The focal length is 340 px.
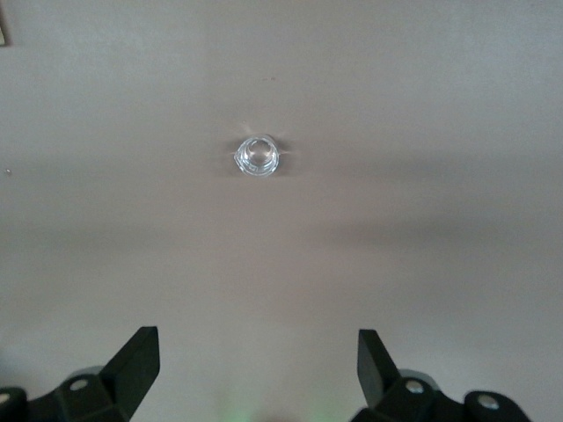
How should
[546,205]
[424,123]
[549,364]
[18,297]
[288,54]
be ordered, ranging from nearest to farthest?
1. [288,54]
2. [424,123]
3. [546,205]
4. [18,297]
5. [549,364]

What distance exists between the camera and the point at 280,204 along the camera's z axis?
0.476m

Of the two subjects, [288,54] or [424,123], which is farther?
[424,123]

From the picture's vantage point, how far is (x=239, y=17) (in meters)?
0.398

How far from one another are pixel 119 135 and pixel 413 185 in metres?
0.400

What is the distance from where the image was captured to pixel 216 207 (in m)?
0.476

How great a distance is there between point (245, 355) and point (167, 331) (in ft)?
0.438

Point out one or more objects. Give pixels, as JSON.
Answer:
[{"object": "small clear glass", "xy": [258, 157]}]

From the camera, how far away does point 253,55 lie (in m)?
0.411

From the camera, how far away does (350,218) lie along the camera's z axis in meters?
0.483

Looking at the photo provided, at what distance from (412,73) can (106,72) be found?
379mm

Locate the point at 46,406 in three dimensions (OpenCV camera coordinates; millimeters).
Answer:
(-71, 58, 101)

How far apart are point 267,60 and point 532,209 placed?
421 millimetres

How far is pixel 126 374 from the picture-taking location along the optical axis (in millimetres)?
118

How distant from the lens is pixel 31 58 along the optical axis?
1.349 ft

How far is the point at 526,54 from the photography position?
41.3cm

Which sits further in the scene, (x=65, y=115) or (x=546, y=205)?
(x=546, y=205)

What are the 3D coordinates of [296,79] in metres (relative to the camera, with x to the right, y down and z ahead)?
(0.015, -0.165, 0.421)
